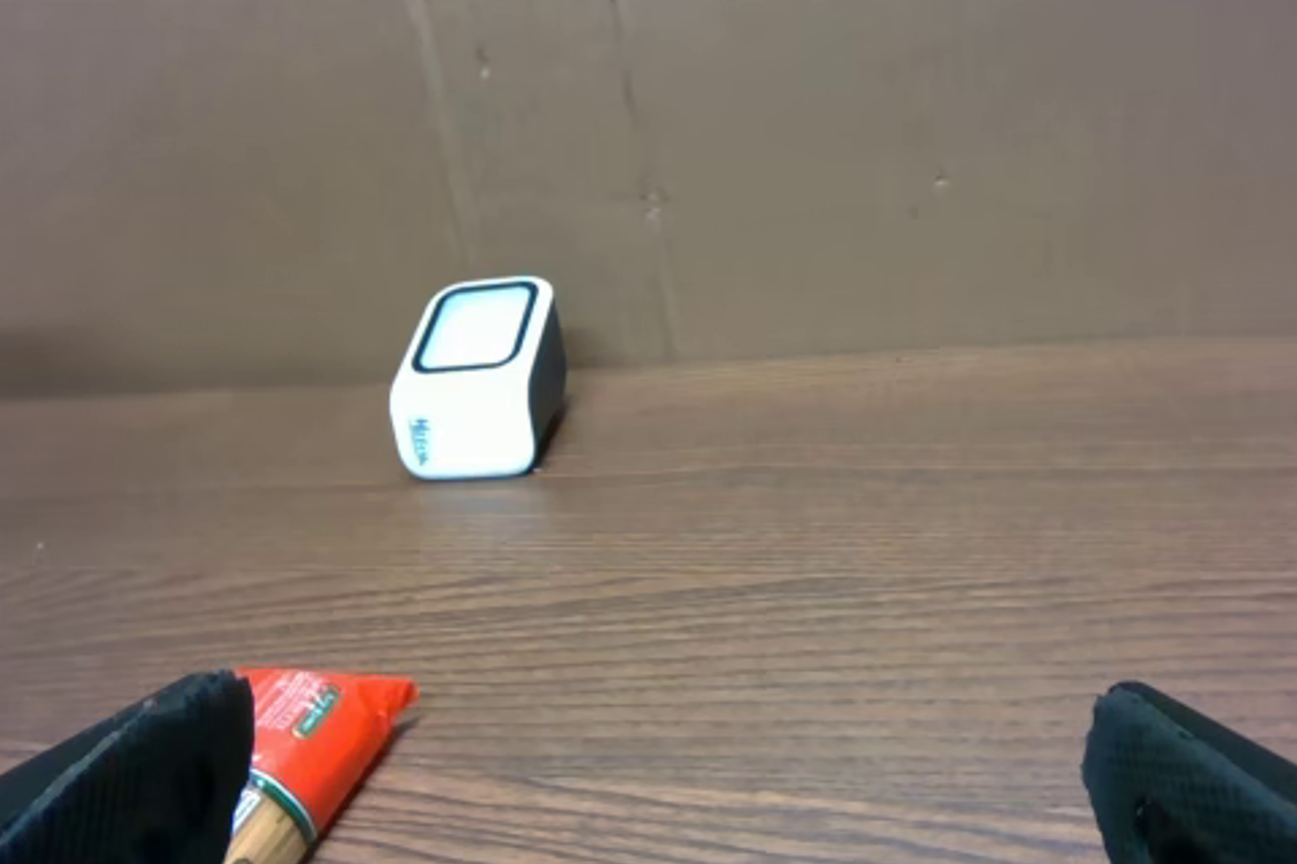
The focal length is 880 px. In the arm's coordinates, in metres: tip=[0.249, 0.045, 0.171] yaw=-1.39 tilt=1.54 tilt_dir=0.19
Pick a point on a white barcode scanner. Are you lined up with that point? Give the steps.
White barcode scanner: pixel (477, 391)
Where the gripper would land if it went straight down: below the image
Gap right in the image ≈ -0.140 m
Gap up in the image ≈ 0.393 m
Image right, in the arm's axes = (cos(yaw), sin(yaw)) = (cos(-1.39), sin(-1.39)) = (0.180, -0.984)
Image up, in the arm's axes = (-sin(yaw), cos(yaw)) = (0.984, 0.180)
Move = gap right × image right + gap up × image up = -0.140 × (0.180, -0.984) + 0.393 × (0.984, 0.180) = (0.362, 0.209) m
Goal = tip + move = (0.249, 0.045) + (0.362, 0.209) = (0.611, 0.254) m
Distance to move = √(0.362² + 0.209²) = 0.418 m
Lined up (within 0.02 m)? 0.418 ≥ 0.02, so no
